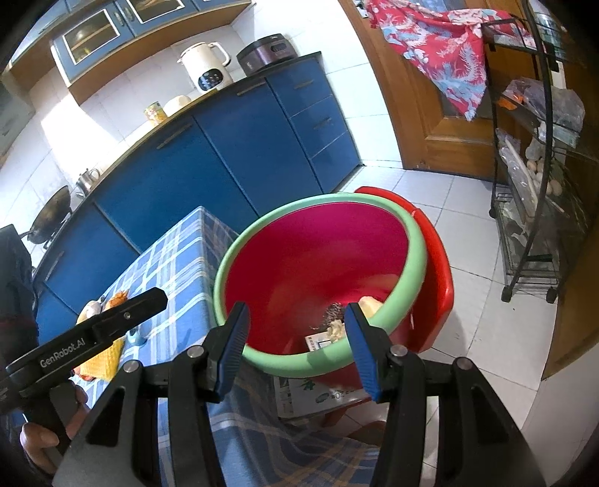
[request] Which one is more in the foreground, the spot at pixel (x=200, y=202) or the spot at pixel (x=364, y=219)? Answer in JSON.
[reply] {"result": "spot at pixel (x=364, y=219)"}
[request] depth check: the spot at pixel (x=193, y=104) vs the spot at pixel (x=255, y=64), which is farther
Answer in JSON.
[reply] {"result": "spot at pixel (x=255, y=64)"}
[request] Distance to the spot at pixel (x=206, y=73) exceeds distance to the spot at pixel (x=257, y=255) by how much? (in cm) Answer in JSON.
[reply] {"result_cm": 39.5}
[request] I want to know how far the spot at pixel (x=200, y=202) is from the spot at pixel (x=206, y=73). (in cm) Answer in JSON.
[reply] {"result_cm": 60.1}
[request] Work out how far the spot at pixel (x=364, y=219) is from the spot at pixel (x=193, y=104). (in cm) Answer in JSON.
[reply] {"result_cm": 75.9}
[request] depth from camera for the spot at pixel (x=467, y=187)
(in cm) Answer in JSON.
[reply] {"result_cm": 87.3}
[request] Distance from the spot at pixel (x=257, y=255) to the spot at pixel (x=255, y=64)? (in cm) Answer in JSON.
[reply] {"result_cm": 118.9}
